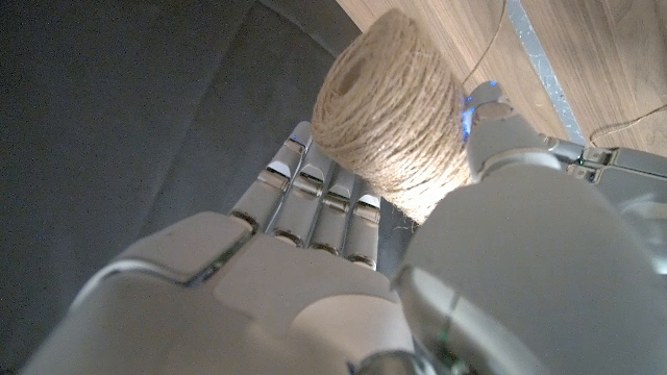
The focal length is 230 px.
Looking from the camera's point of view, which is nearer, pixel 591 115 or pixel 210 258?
pixel 210 258

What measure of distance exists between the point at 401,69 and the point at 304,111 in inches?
16.39

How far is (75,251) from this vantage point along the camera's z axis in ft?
1.301

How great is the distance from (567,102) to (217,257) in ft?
1.734

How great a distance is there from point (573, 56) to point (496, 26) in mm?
105

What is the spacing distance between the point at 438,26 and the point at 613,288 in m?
0.459

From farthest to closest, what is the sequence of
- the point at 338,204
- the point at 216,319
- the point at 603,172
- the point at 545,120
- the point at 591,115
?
1. the point at 545,120
2. the point at 591,115
3. the point at 603,172
4. the point at 338,204
5. the point at 216,319

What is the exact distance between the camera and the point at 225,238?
6.9cm

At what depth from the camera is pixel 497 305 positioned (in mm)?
42

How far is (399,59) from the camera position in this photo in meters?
0.088

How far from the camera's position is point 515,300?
0.041 meters

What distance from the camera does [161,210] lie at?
0.426m

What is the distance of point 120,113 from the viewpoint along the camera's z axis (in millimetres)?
387

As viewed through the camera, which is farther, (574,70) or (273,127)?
(273,127)

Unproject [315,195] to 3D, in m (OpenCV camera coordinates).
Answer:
(-0.011, 0.000, 0.115)

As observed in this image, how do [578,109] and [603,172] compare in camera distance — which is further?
[578,109]

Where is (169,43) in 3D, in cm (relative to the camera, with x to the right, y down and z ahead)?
(-28.5, -23.9, 39.2)

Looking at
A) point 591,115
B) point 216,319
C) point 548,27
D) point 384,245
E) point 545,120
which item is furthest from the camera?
point 384,245

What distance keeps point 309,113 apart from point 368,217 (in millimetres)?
406

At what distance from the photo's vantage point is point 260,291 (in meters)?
0.059

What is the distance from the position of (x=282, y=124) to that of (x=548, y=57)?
0.437 meters

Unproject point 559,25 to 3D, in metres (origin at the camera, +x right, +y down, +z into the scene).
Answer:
(0.280, -0.199, 0.292)

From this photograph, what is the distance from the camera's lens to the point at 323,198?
118 millimetres
